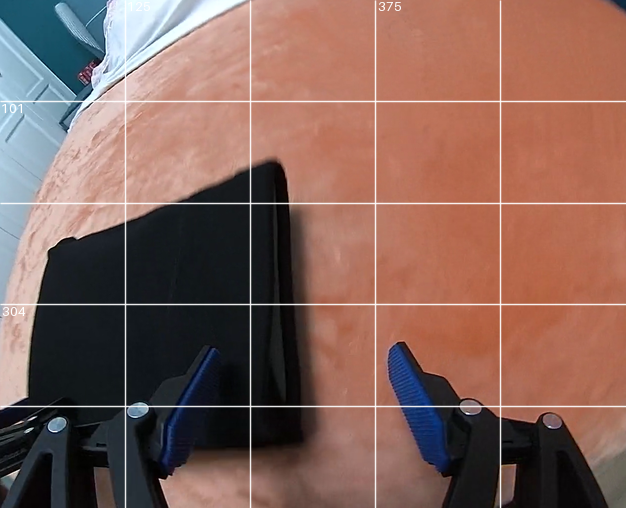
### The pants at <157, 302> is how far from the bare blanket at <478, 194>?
~214 mm

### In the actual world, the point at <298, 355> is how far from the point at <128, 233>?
~166 mm

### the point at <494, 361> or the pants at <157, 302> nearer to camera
the point at <494, 361>

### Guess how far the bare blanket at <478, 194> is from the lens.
~172 mm

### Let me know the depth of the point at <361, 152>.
~222 mm

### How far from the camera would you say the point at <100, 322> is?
~183 mm

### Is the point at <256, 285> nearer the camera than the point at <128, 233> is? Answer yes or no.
yes

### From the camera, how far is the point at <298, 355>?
~165 mm

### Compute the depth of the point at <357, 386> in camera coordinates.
~146 mm

